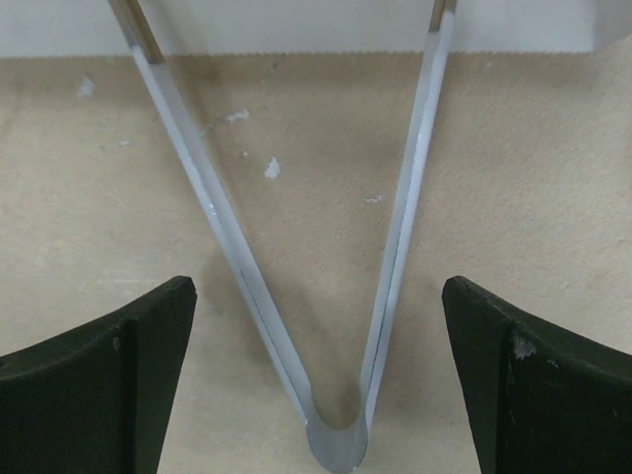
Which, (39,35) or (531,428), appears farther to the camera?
(39,35)

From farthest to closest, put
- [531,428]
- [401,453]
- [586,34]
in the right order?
1. [401,453]
2. [586,34]
3. [531,428]

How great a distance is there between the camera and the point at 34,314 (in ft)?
0.545

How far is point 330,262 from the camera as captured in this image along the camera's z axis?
15.9 centimetres

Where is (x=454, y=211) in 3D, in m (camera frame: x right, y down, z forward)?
(0.049, -0.009, 0.155)

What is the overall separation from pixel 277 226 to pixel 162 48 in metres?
0.073

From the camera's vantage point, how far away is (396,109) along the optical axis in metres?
0.152

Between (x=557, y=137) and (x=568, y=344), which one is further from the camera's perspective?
(x=557, y=137)

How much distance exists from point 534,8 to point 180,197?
0.137 meters

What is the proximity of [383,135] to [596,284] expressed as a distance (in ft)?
0.305

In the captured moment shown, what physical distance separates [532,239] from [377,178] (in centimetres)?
5.9

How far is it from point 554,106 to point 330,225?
0.087 meters

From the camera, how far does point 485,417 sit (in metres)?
0.112

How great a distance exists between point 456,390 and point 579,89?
0.374ft

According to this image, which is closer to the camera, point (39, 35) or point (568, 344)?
point (568, 344)

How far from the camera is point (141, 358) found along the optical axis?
10.6cm

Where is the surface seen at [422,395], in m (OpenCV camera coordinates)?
(0.040, 0.059, 0.163)

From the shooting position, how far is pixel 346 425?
166mm

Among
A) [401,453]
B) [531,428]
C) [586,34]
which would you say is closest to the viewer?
[531,428]

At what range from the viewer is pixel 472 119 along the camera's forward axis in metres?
0.151

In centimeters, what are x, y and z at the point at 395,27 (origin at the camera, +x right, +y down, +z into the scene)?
(2.7, -7.1, 14.8)

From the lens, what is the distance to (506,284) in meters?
0.157

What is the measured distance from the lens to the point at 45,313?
166 millimetres
